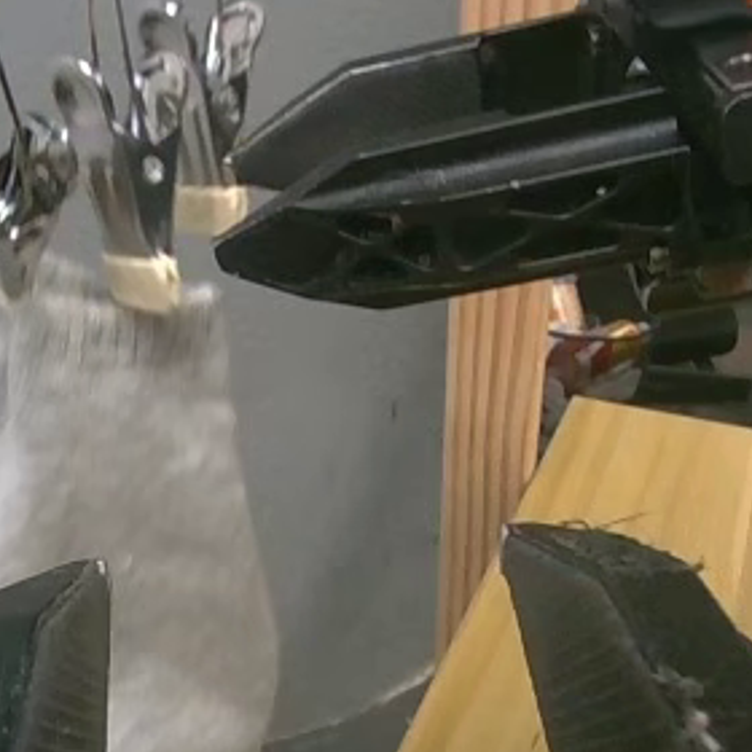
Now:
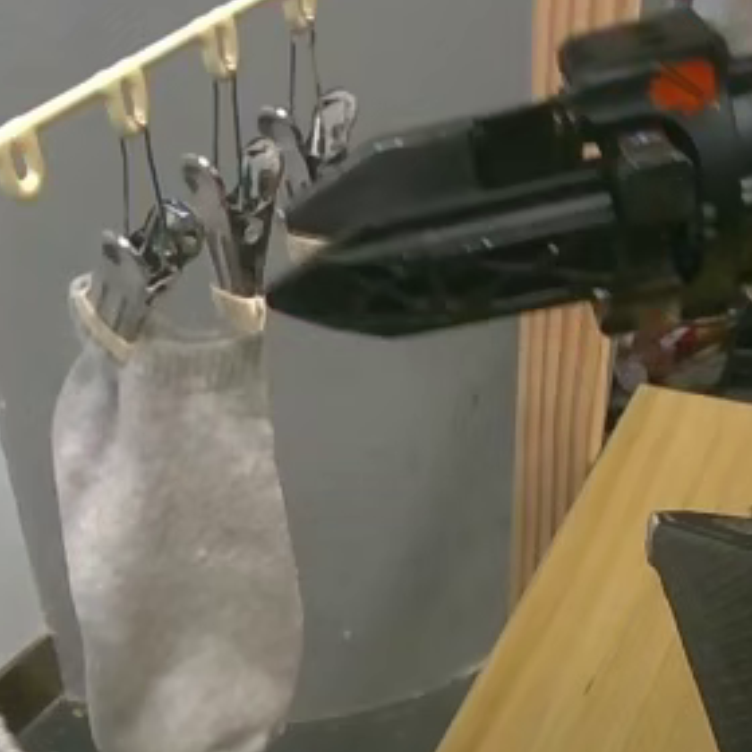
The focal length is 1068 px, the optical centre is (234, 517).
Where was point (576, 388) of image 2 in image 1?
[509, 397]
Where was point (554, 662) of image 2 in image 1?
[499, 706]
